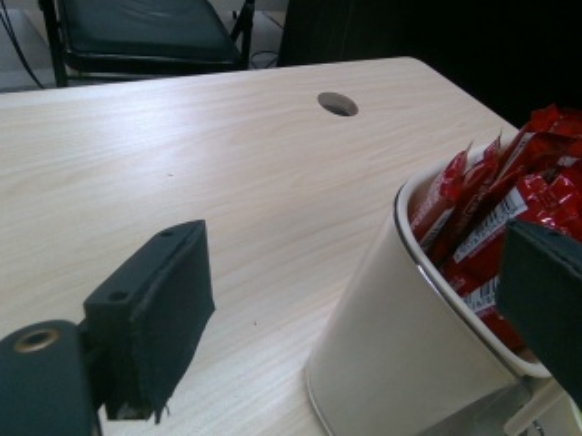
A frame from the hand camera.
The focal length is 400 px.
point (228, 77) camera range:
43 cm.
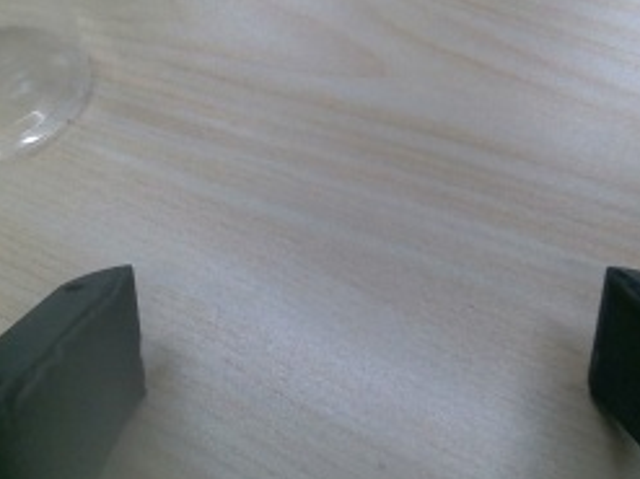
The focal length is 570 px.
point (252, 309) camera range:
12 cm.
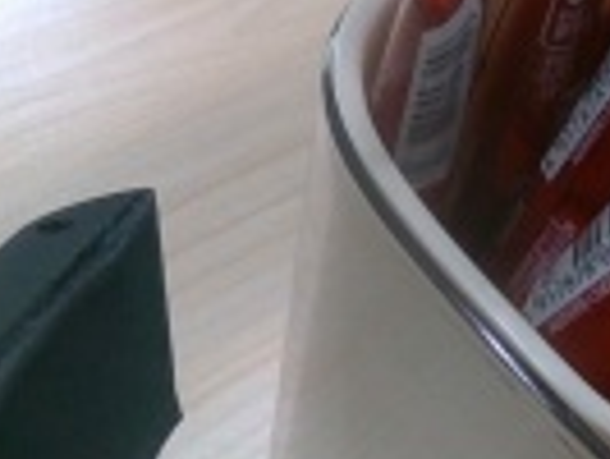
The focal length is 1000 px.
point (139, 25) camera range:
32 cm.
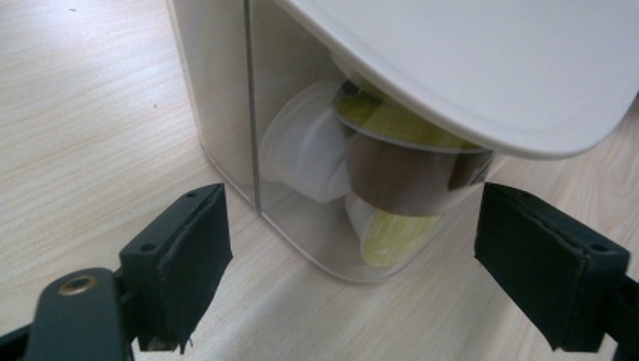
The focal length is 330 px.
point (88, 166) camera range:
18 cm.
